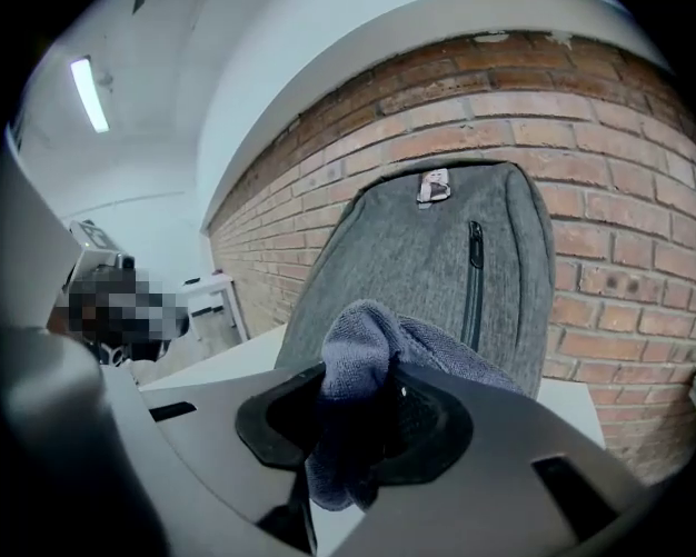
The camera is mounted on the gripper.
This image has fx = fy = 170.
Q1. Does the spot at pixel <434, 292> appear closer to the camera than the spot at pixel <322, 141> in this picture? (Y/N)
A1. Y.

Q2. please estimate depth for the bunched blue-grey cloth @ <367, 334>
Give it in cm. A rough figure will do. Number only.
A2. 9

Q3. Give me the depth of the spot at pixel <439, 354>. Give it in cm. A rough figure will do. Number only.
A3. 8

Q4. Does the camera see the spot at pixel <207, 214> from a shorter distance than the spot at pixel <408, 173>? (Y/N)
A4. N.

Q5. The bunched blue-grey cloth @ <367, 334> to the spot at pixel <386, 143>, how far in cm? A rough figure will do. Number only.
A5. 39

